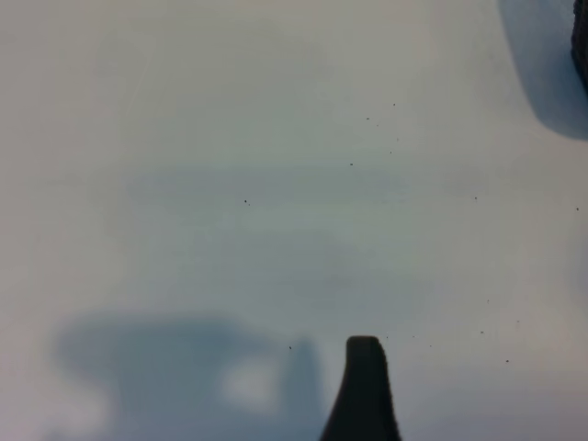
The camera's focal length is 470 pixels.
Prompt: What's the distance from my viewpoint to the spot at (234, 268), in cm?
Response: 33.2 centimeters.

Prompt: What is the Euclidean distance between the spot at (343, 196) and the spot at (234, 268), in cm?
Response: 9.9 centimeters.

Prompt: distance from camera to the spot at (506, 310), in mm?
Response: 321 millimeters.

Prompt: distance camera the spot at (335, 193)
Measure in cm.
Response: 36.5 centimeters.

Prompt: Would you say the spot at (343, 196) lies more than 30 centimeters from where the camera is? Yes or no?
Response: Yes.

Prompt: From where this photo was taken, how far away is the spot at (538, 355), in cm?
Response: 30.7 centimeters.

